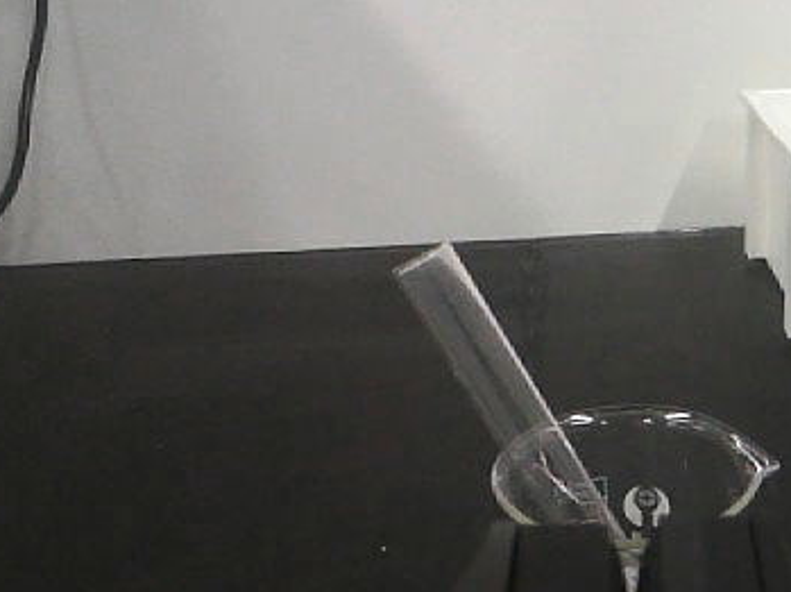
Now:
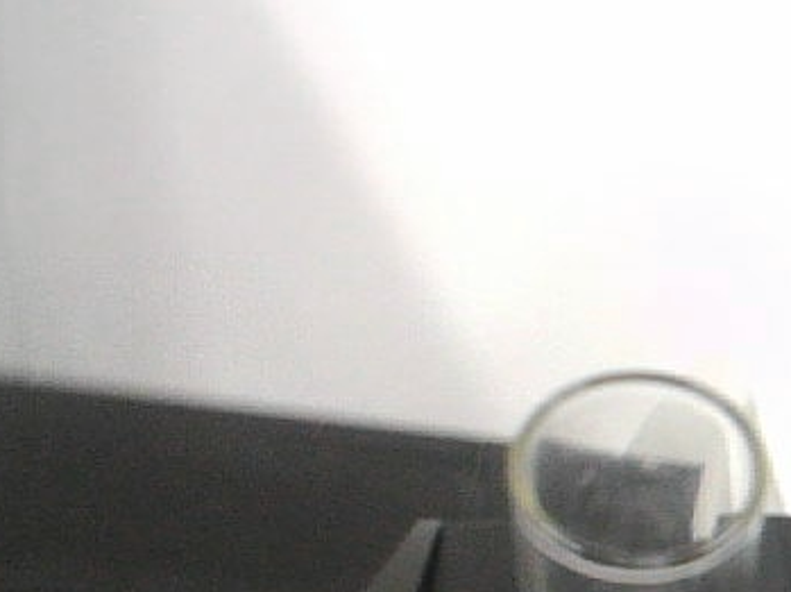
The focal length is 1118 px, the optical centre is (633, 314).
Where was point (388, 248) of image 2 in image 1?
[418, 73]
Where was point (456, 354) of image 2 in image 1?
[495, 162]
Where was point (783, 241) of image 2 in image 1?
out of view
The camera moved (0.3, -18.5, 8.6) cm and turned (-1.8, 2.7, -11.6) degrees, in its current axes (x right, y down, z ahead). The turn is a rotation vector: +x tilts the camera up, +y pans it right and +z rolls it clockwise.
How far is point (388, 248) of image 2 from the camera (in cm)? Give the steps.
Same point in image 1: (418, 73)
Lens distortion: small
Corrected for the turn = (418, 73) rotated by (1.8, -2.7, 11.6) degrees = (419, -11)
Parallax in y = -11 − 248 = -259 px
Pixels from centre = -11 − 314 = -325 px
Depth = (focal length × move down − pixels from centre × move ahead) / parallax = (1118 × (-18.5) − (-325) × 8.6) / (-259) = (-20683 − (-2795)) / (-259) = -17888 / (-259) = 69.1 cm
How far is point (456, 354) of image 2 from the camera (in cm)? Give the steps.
Same point in image 1: (495, 162)
Lens distortion: small
Corrected for the turn = (495, 162) rotated by (1.8, -2.7, 11.6) degrees = (478, 95)
Parallax in y = 95 − 354 = -259 px
Pixels from centre = 95 − 314 = -219 px
Depth = (focal length × move down − pixels from centre × move ahead) / parallax = (1118 × (-18.5) − (-219) × 8.6) / (-259) = (-20683 − (-1883.4)) / (-259) = -18799.6 / (-259) = 72.6 cm
